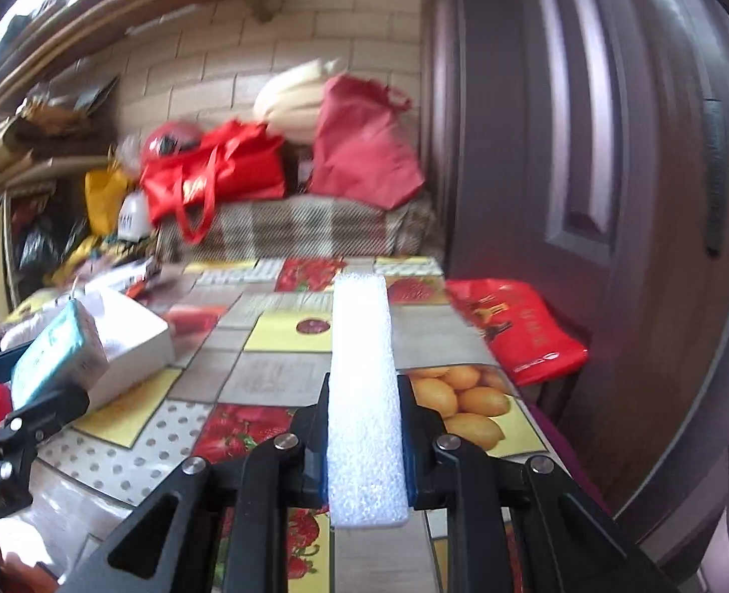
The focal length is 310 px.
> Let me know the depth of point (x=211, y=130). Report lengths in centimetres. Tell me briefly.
In camera coordinates, point (x=211, y=130) has a depth of 79 centimetres.
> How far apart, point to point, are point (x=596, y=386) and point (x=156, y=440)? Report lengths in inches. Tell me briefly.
The vector from point (x=596, y=386) to point (x=156, y=440) has a length of 23 inches.
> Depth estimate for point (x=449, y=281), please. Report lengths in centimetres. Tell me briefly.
Point (x=449, y=281) appears at a camera distance of 72 centimetres.
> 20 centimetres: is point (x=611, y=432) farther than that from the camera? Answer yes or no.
yes
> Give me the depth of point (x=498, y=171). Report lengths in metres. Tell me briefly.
Point (x=498, y=171) sits 0.64 metres from the camera.
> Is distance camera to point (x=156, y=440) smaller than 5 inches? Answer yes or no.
no
